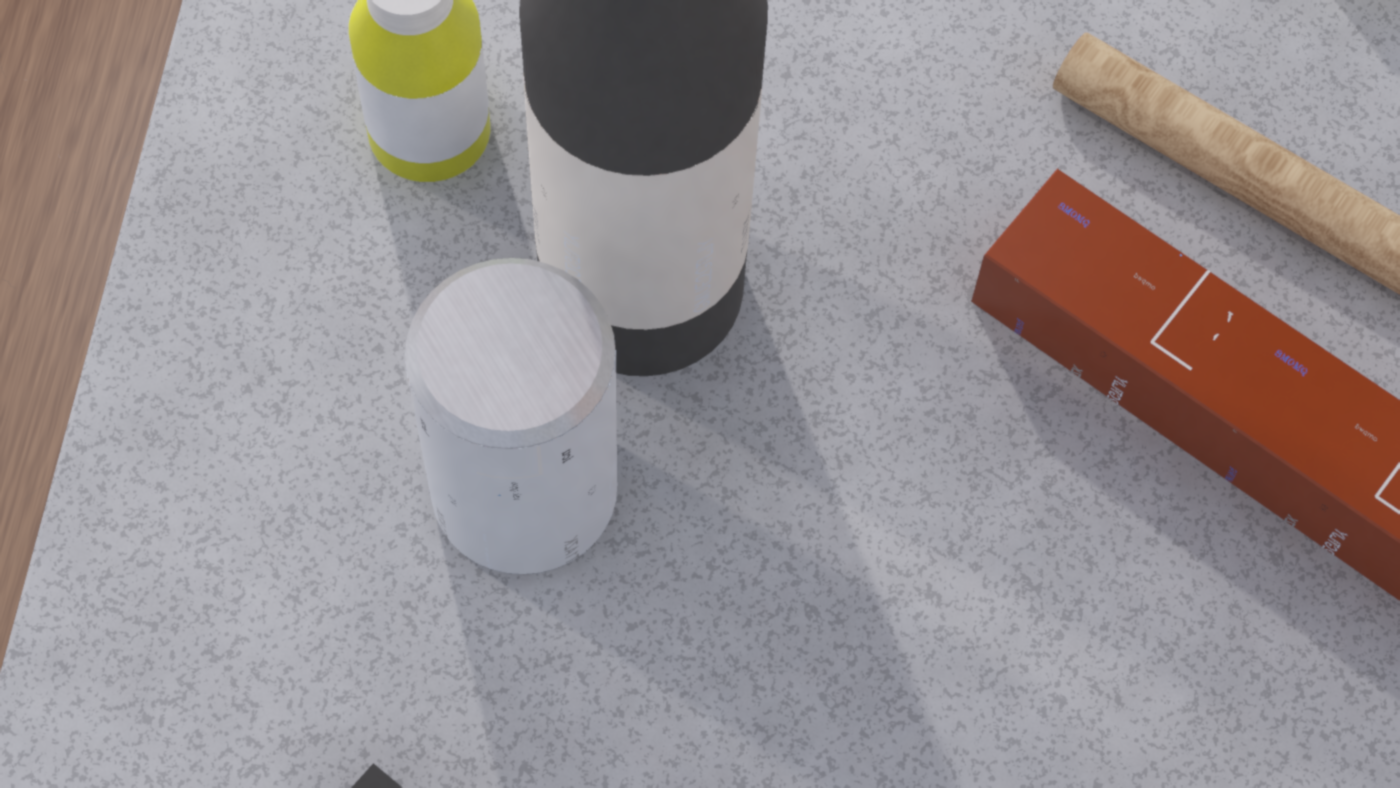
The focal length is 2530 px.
<question>How far is the can at pixel (516, 413) from me, looking through this camera? Reply in plain English.</question>
<answer>The distance between the lens and the can at pixel (516, 413) is 785 millimeters.</answer>
<question>Does the point at (1283, 185) sit beyond the 2000 millimeters mark from the camera? True or false?</question>
<answer>False.</answer>
<question>How much distance separates the camera from the point at (222, 722)? Reply in plain English.</question>
<answer>From the lens, the point at (222, 722) is about 868 millimeters away.</answer>
<question>Would you say the point at (708, 342) or the point at (674, 98) is farther from the camera? Reply in plain English.</question>
<answer>For the point at (708, 342) versus the point at (674, 98), the deeper object is the point at (708, 342).</answer>
<question>distance from camera to the point at (491, 443)? Reply in plain English.</question>
<answer>The image puts the point at (491, 443) at a depth of 784 millimeters.</answer>
<question>Checking: how far is the can at pixel (516, 413) from the point at (222, 722)? Reply in plain English.</question>
<answer>The actual distance between the can at pixel (516, 413) and the point at (222, 722) is close to 172 millimeters.</answer>
<question>depth of the point at (548, 737)
Reply in plain English.</question>
<answer>The point at (548, 737) has a depth from the camera of 869 millimeters.</answer>
